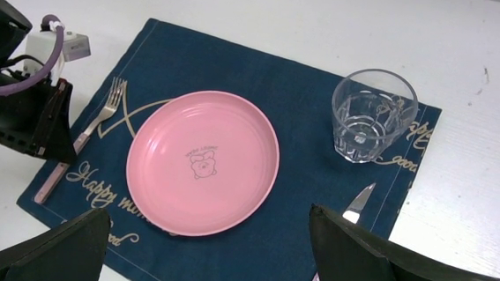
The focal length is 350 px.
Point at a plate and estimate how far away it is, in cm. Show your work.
Position in the image: (204, 159)
Edge pixels: (147, 219), (257, 108)
Size in pixels = √((257 − 147)² + (219 − 108)²) = 156 px
Physical size ≈ 19.8 cm
Depth = focal length × physical size / size in pixels = 350 × 19.8 / 156 = 44.4 cm
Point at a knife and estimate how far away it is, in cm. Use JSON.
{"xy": [353, 212], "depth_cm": 40.3}
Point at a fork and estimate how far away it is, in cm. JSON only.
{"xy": [117, 91], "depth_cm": 54.1}
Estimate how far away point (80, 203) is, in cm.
48.0
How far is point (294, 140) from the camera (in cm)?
45.1
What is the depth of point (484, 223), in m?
0.374
